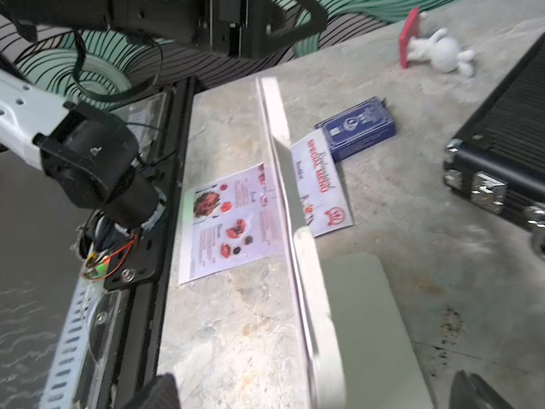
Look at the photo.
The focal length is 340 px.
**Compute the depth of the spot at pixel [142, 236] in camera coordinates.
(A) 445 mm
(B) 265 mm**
(A) 445 mm

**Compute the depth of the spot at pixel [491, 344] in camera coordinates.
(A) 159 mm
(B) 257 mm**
(B) 257 mm

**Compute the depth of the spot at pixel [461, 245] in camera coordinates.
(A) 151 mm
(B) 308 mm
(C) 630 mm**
(B) 308 mm

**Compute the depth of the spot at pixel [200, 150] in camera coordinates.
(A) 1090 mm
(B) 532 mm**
(B) 532 mm

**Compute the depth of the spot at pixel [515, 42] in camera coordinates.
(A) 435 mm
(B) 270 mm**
(A) 435 mm

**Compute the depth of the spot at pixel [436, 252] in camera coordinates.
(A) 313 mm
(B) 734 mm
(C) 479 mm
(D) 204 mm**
(A) 313 mm

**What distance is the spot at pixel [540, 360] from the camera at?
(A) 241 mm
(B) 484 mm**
(A) 241 mm

